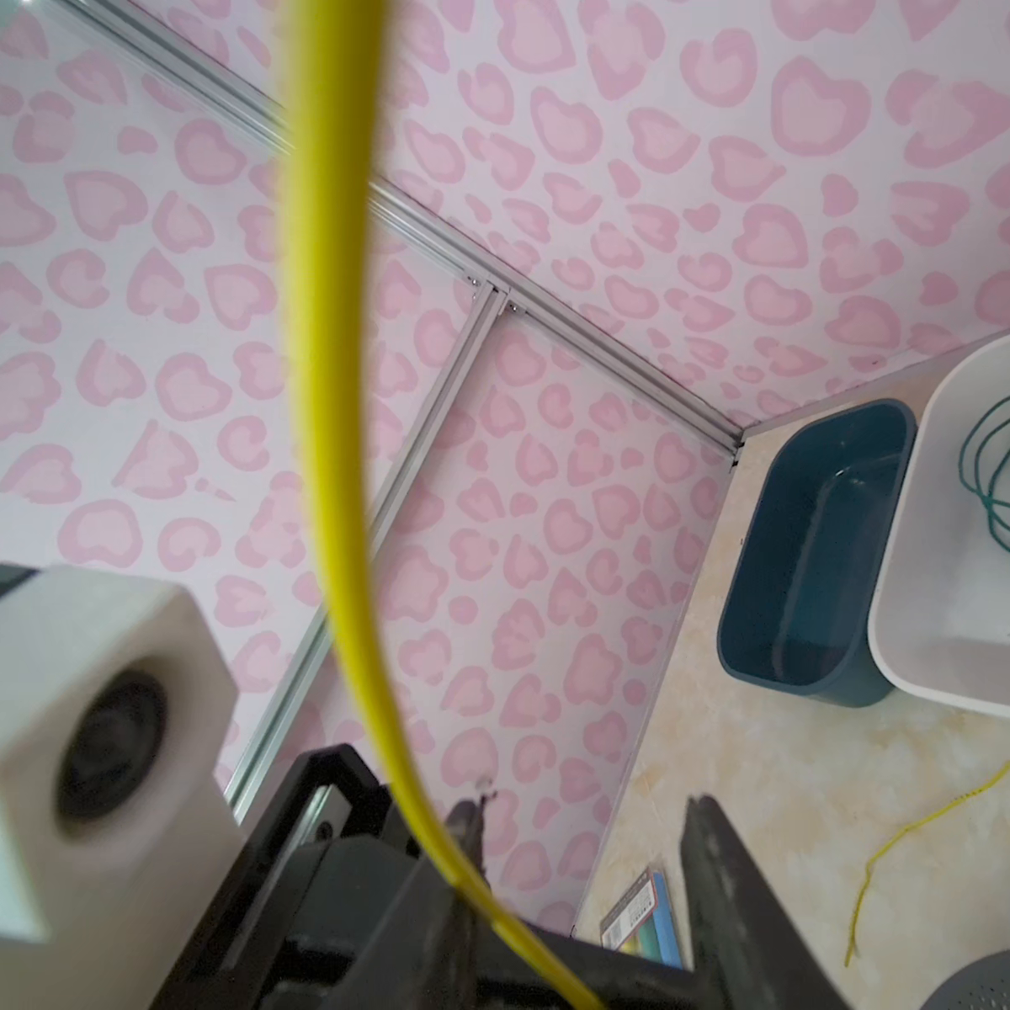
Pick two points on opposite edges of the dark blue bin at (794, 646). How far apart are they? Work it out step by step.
Real span ≈ 24.2 cm
Edge pixels: (801, 695), (827, 417)
Apparent span = √((827 − 801)² + (695 − 417)²) = 279 px
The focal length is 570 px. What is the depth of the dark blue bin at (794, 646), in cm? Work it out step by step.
Distance from the camera = focal length × real span ÷ apparent span = 570 × 24.2 ÷ 279 = 49.4 cm
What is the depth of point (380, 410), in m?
0.70
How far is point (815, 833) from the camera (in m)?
0.43
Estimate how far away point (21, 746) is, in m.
0.06
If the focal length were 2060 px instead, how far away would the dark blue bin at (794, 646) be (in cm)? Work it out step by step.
Distance from the camera = focal length × real span ÷ apparent span = 2060 × 24.2 ÷ 279 = 178.7 cm
